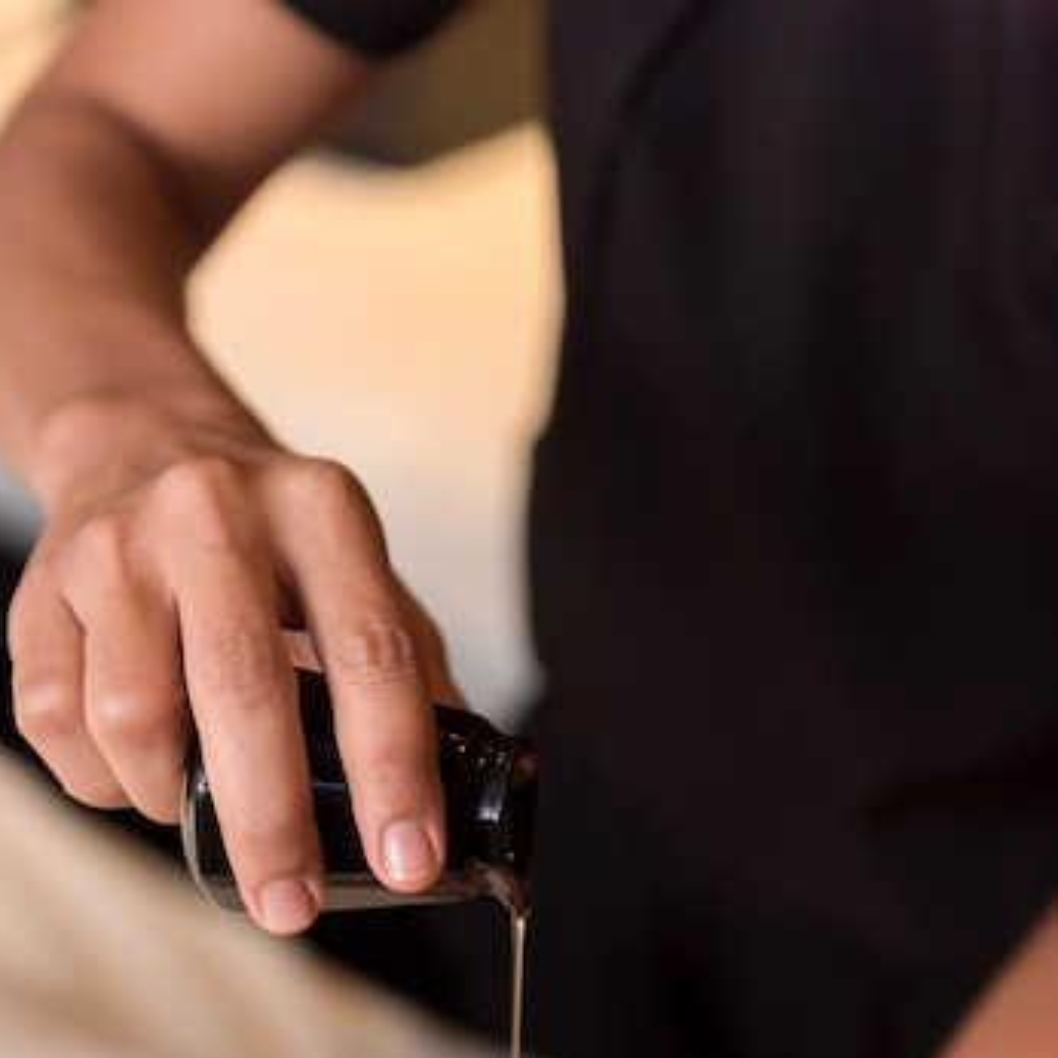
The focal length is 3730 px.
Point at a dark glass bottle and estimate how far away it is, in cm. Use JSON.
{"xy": [469, 814], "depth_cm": 84.7}
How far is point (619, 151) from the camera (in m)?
1.102
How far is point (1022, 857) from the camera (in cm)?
118.6
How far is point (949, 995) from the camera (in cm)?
126.0
